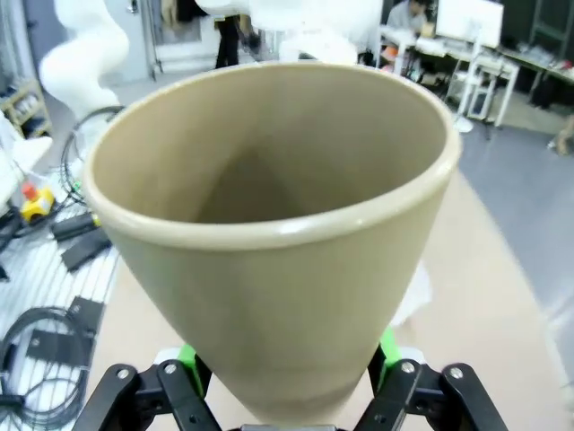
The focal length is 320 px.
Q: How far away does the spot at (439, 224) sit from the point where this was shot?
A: about 49.2 centimeters
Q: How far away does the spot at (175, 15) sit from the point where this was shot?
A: about 305.8 centimeters
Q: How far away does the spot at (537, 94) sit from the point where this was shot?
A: about 346.5 centimeters
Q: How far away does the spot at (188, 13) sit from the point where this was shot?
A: about 310.5 centimeters
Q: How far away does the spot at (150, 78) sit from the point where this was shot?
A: about 349.7 centimeters
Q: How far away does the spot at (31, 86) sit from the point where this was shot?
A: about 228.6 centimeters
